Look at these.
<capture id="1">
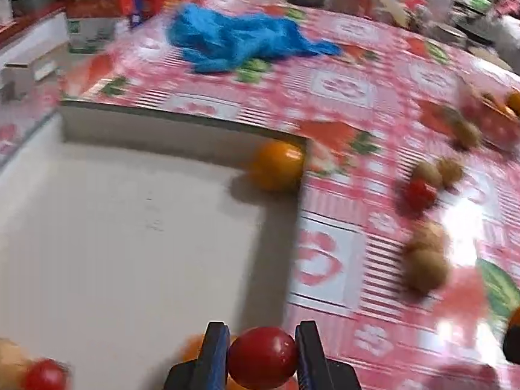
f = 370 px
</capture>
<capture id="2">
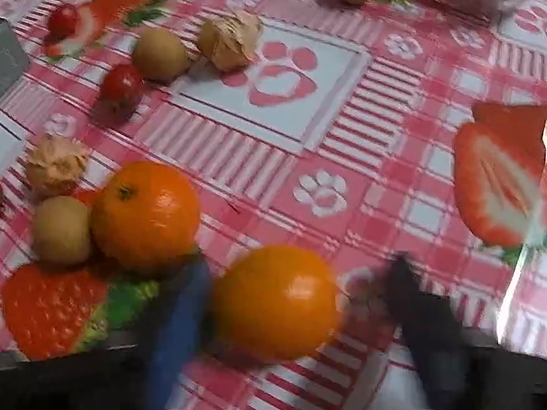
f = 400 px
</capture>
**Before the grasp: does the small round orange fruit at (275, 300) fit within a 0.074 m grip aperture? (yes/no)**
yes

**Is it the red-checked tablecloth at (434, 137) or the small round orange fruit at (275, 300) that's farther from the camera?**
the red-checked tablecloth

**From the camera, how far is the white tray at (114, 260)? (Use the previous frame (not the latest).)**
0.212 m

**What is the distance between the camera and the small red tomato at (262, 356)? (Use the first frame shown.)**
0.112 m

